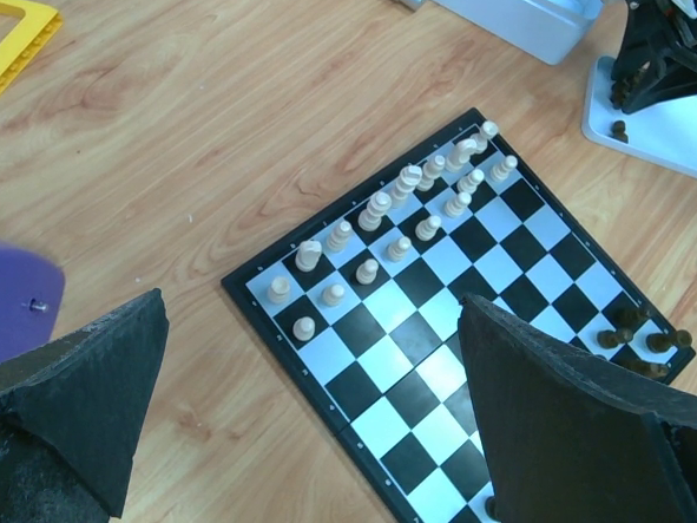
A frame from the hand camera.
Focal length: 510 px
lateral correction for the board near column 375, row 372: Right.
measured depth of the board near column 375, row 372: 38 centimetres.
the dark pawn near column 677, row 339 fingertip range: 39 centimetres.
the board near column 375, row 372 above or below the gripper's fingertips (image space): Below.
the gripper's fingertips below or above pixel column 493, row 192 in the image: Below.
